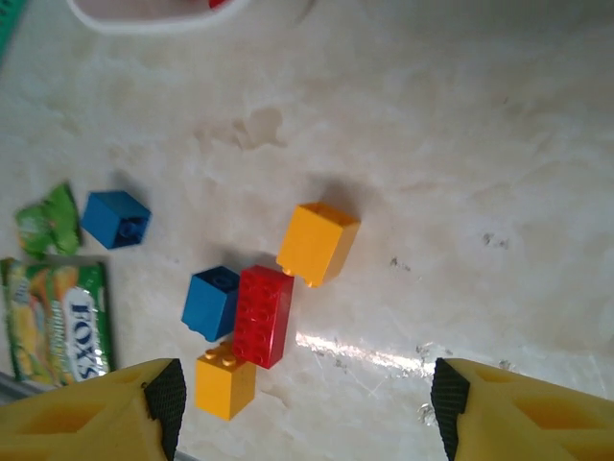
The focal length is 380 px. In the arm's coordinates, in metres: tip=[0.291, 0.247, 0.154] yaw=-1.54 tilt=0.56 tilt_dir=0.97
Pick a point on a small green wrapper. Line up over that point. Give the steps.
Small green wrapper: at (48, 221)
Where the gripper would land: (419, 266)
Offset right in the picture ≈ -0.338 m
Offset up in the picture ≈ 0.015 m
Picture right, in the arm's axes = (cos(yaw), sin(yaw)) = (cos(-1.54), sin(-1.54)) = (0.031, -1.000)
Picture up, in the arm's axes = (-sin(yaw), cos(yaw)) = (1.000, 0.031)
Move = offset right * picture right + offset up * picture up = -0.338 * (0.031, -1.000) + 0.015 * (1.000, 0.031) = (0.005, 0.338) m
Target = tip + move = (0.291, 0.247) + (0.005, 0.338) = (0.296, 0.585) m
Length of the move = sqrt(0.005^2 + 0.338^2) = 0.338 m
Lined up already (within 0.02 m)? 0.338 >= 0.02, so no
